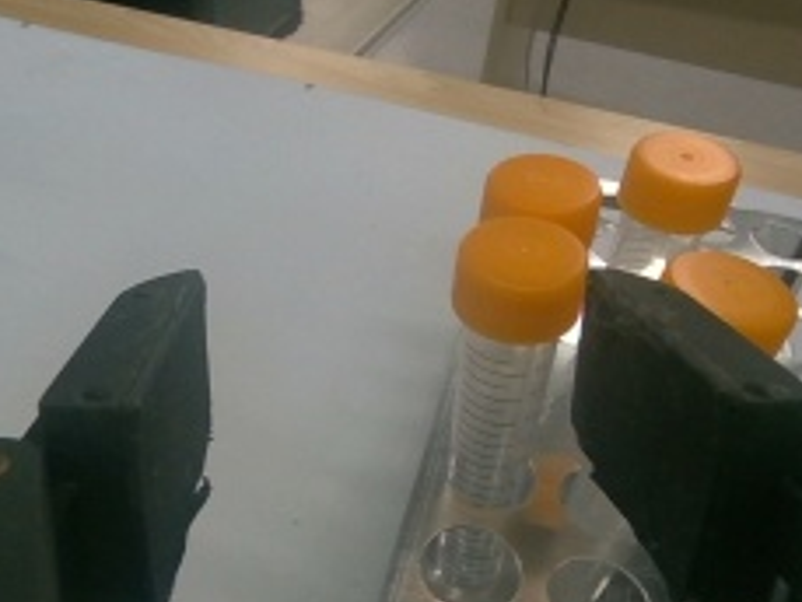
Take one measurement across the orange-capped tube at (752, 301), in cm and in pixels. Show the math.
Actual size ≈ 2.0 cm
Edge pixels: (685, 253), (791, 328)
Size in the image = √((791 - 685)² + (328 - 253)²) = 130 px
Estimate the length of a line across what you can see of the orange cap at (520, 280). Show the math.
Actual size ≈ 2.0 cm
Edge pixels: (520, 218), (520, 341)
Size in the image = 341 - 218 = 123 px
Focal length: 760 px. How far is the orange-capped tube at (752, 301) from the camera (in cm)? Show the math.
Distance = focal length × actual size / size in the image = 760 × 2.0 / 130 = 11.7 cm
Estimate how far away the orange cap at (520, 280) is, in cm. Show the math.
Distance = focal length × actual size / size in the image = 760 × 2.0 / 123 = 12.4 cm
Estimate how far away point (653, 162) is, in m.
0.146
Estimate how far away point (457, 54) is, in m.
2.249
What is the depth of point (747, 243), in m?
0.228
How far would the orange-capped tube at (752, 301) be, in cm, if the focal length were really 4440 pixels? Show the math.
Distance = focal length × actual size / size in the image = 4440 × 2.0 / 130 = 68.3 cm
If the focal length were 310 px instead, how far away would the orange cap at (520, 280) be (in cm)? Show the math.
Distance = focal length × actual size / size in the image = 310 × 2.0 / 123 = 5.0 cm
